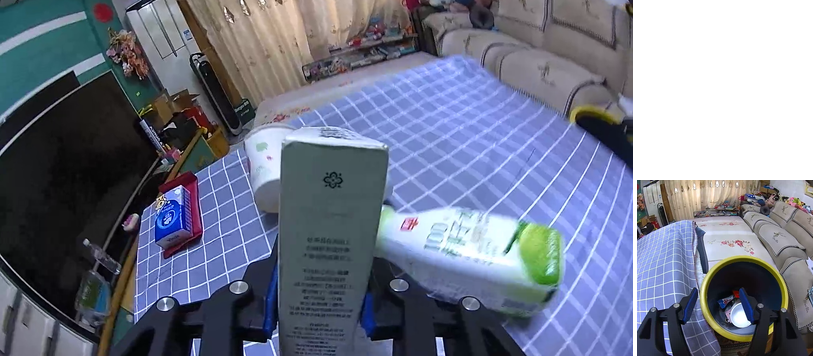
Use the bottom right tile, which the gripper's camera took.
the yellow-rimmed dark bin near [704, 288] depth estimate ... 183 millimetres
farther from viewpoint the point at [724, 252] vs the white bowl near [739, 316] ... the point at [724, 252]
z offset the point at [668, 220] from the flowered mat near [730, 237] ... 519 millimetres
proximity winner the point at [761, 263] vs the point at [786, 243] ... the point at [761, 263]
